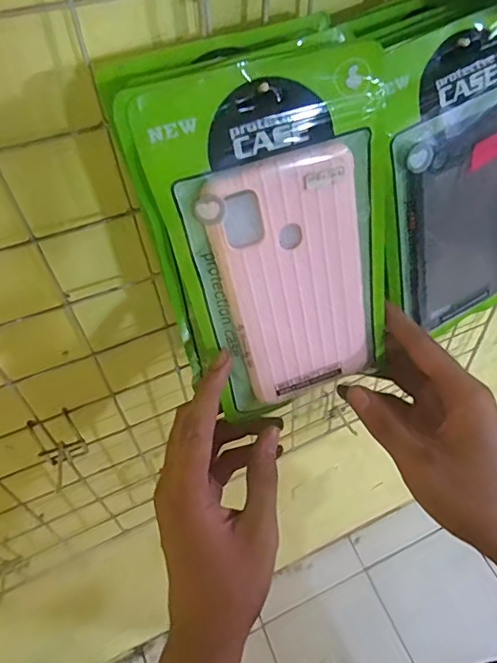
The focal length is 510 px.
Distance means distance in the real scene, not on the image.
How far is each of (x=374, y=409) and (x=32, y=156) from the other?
235 millimetres

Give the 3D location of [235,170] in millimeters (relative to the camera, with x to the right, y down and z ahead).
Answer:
(-6, -72, 222)

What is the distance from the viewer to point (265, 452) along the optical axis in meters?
0.312

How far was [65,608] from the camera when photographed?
845 mm

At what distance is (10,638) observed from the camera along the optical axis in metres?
1.277

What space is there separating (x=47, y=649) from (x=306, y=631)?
0.624 m

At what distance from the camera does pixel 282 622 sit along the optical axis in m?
1.314

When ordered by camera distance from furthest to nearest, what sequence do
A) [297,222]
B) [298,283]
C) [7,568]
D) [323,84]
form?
[7,568]
[298,283]
[297,222]
[323,84]

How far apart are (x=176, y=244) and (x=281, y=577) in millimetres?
1297

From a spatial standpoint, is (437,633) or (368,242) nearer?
(368,242)

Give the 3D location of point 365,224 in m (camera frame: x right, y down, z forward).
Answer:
(0.063, -0.058, 0.265)

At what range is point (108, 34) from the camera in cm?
22.8

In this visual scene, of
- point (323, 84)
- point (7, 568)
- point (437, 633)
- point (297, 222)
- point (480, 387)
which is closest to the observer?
point (323, 84)

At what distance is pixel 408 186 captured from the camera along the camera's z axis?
266mm

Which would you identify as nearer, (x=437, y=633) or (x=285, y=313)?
(x=285, y=313)

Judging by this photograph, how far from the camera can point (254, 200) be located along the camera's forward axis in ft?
0.760

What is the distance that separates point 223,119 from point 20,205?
0.125 m

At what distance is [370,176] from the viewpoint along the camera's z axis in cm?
24.8

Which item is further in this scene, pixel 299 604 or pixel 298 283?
pixel 299 604

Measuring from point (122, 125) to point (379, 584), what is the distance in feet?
4.542

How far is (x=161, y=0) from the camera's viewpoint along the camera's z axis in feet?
0.742

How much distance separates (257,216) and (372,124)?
0.070 metres

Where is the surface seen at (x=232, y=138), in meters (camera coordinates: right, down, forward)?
(-0.007, -0.085, 0.216)
